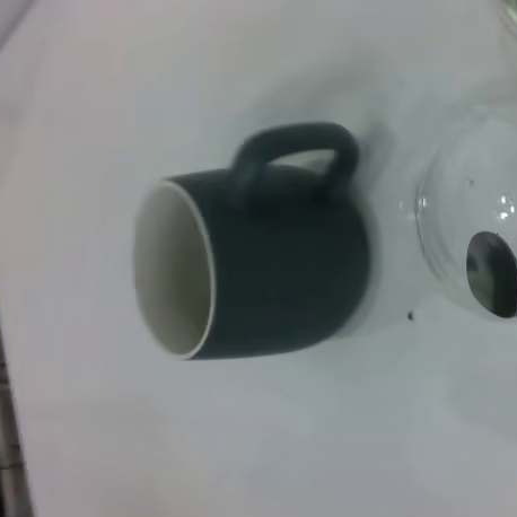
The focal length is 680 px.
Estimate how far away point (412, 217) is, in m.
0.314
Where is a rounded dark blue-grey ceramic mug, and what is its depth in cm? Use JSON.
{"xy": [253, 248], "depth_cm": 28.9}
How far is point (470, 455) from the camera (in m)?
0.304
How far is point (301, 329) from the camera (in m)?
0.320
